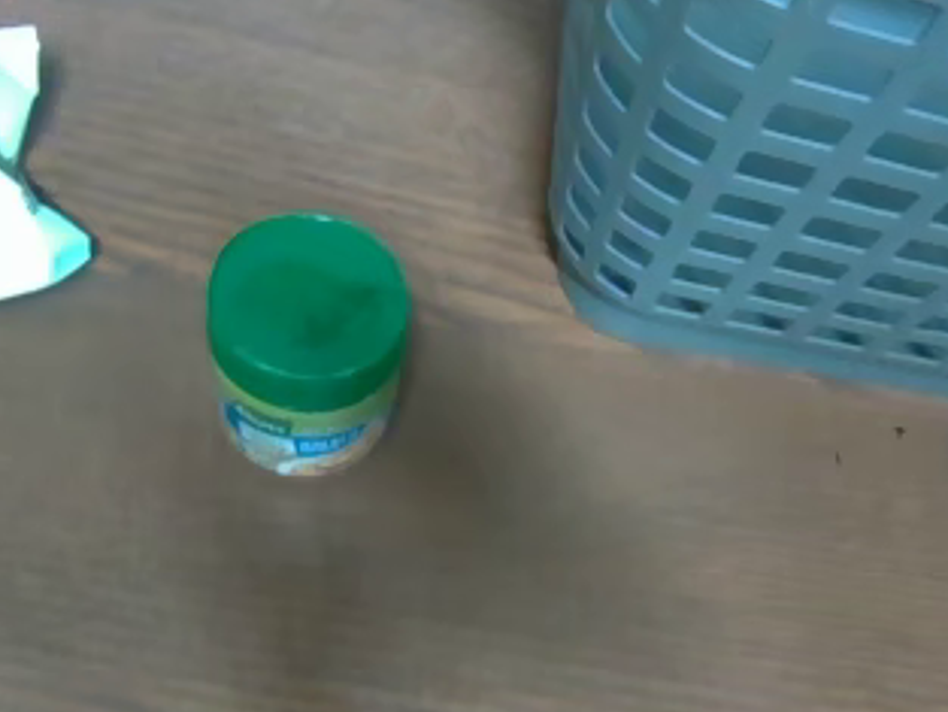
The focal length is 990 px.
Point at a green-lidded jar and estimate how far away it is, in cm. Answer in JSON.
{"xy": [307, 283], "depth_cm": 32.6}
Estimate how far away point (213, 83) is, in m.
0.45
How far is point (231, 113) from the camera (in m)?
0.45
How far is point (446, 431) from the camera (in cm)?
40.6
